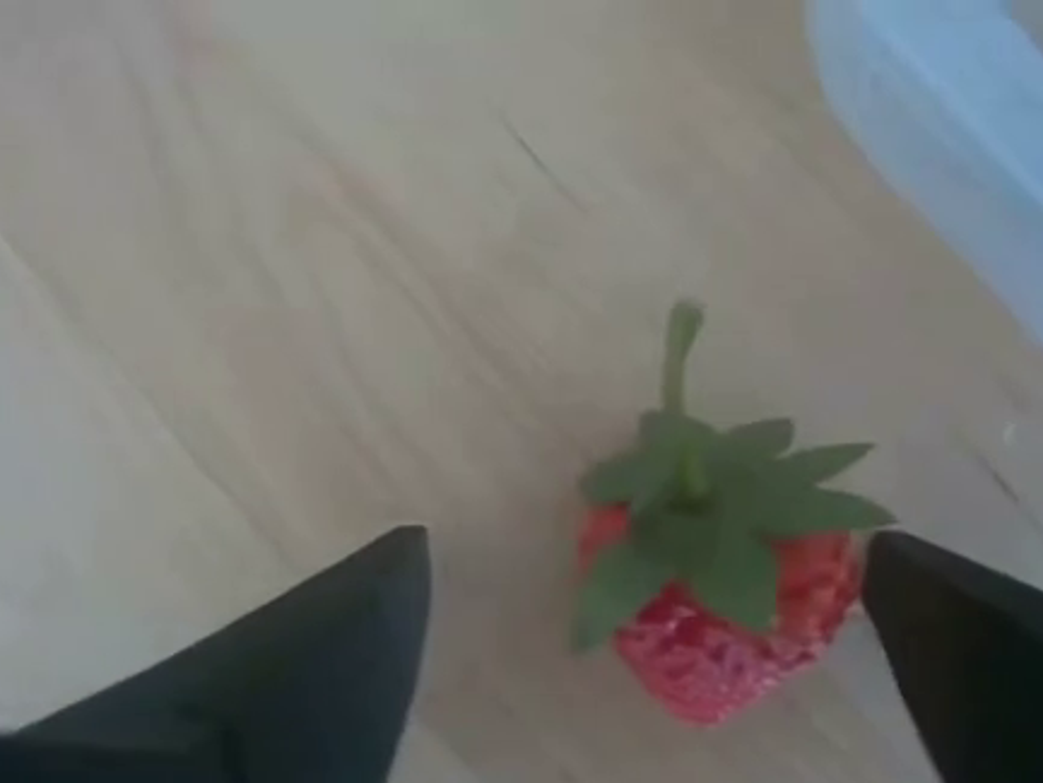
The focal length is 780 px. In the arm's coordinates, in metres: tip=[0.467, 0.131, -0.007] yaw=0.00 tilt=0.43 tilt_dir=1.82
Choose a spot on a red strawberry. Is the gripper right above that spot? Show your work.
Red strawberry: pixel (731, 591)
Where the gripper would land: (671, 566)
Gap right in the image ≈ 0.008 m
Gap up in the image ≈ -0.003 m
Image right, in the arm's axes = (cos(yaw), sin(yaw)) = (cos(0.00), sin(0.00)) = (1.000, 0.000)
Image up, in the arm's axes = (-sin(yaw), cos(yaw)) = (0.000, 1.000)
Move = gap right × image right + gap up × image up = 0.008 × (1.000, 0.000) + (-0.003) × (0.000, 1.000) = (0.008, -0.003) m
New position = tip + move = (0.467, 0.131) + (0.008, -0.003) = (0.475, 0.128) m
Distance to move = √(0.008² + (-0.003)²) = 0.009 m
Lined up (within 0.02 m)? 0.009 < 0.02, so yes
